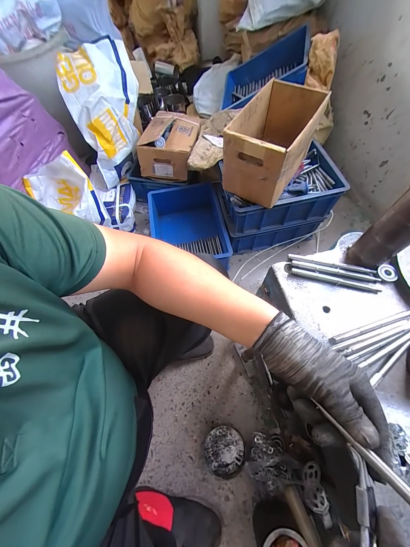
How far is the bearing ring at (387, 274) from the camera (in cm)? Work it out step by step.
Edges: (377, 273), (397, 273)
Actual span ≈ 3.9 cm
Span in pixels = 397 − 377 = 20 px
Focal length ≈ 220 px
Depth = focal length × actual span ÷ span in pixels = 220 × 3.9 ÷ 20 = 42.9 cm
